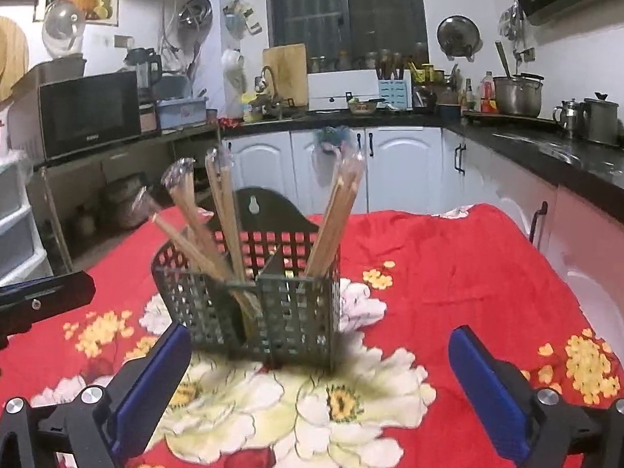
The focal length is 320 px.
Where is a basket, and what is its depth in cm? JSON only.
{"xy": [297, 324], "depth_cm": 27.5}
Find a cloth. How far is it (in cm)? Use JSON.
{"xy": [370, 467], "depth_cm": 18.8}
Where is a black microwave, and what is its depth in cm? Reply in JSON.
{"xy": [61, 118], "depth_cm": 72.2}
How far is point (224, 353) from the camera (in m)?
0.31
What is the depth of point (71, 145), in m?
0.78
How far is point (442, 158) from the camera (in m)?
1.57
